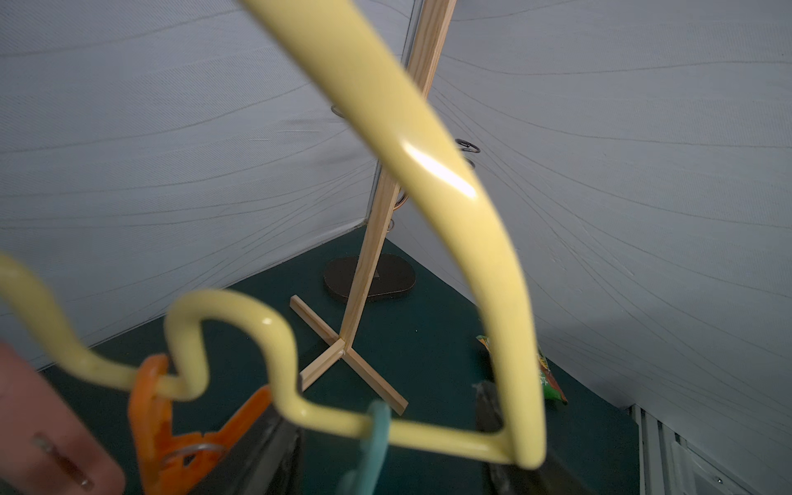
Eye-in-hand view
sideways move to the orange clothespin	Left 8.1 cm
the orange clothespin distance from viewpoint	9.9 cm
